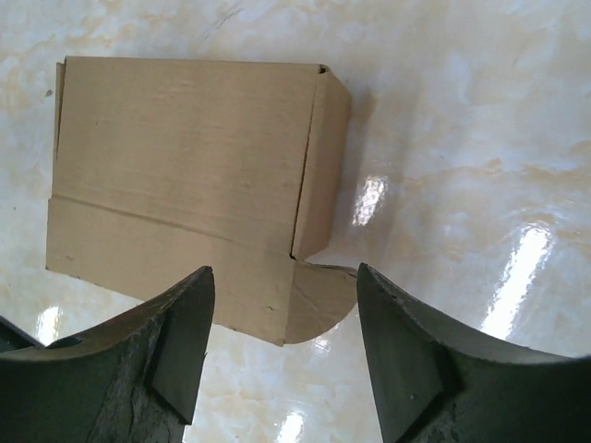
(1) Give me the depth of the surface at <500, 219>. Use inches. No need to be exact. Spell it out.
Solution: Seven inches
(2) Give me the depth of the surface at <391, 400>. Use inches. No need to be exact. Spell it out.
Solution: Four inches
(3) Give me the depth of the surface at <186, 118>. Use inches. No need to be exact. Spell it out.
Solution: Eight inches
(4) Give me the depth of the surface at <567, 284>. Use inches. No need to be exact. Spell it out.
Solution: Seven inches
(5) Give me the depth of the surface at <111, 214>. Use inches. No need to be exact. Spell it out.
Solution: Nine inches
(6) Give me the depth of the surface at <503, 272>. Use inches. No need to be exact. Spell it out.
Solution: Eight inches
(7) How far off is the surface at <186, 118> from the surface at <567, 284>, in inches? No need to be exact. Spell it out.
Solution: Eight inches
